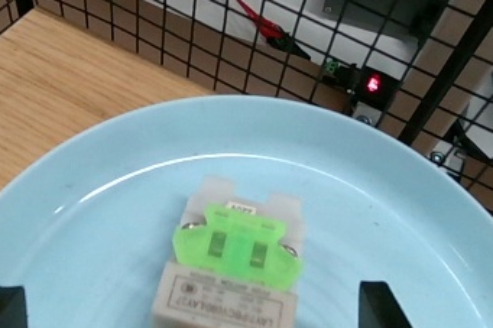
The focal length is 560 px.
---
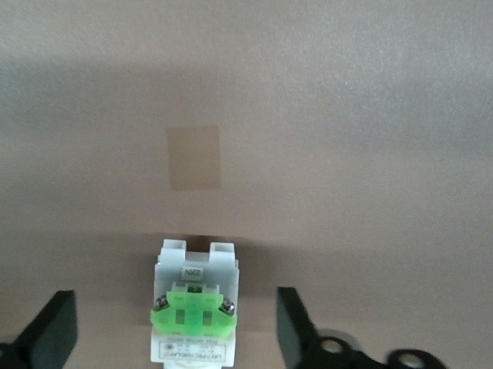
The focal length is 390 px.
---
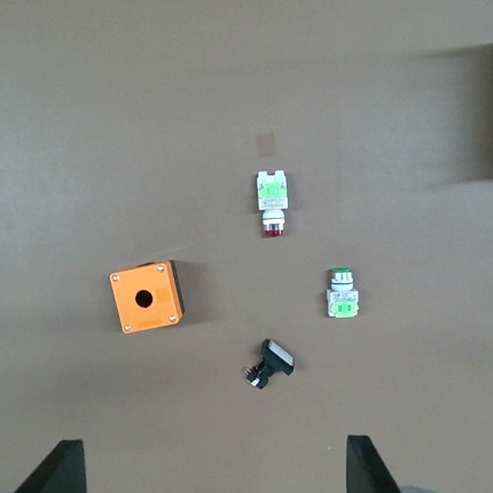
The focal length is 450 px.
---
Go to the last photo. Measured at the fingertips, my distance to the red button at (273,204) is 436 millimetres.
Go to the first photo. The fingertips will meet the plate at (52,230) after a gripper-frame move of 46 millimetres to the left, 15 millimetres up and 14 millimetres forward.
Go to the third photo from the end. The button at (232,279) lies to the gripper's right.
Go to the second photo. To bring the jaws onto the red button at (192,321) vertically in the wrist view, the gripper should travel 7 millimetres down.
